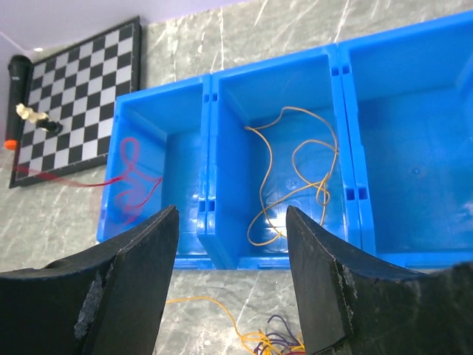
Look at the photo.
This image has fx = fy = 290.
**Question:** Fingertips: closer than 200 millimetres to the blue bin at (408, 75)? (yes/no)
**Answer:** No.

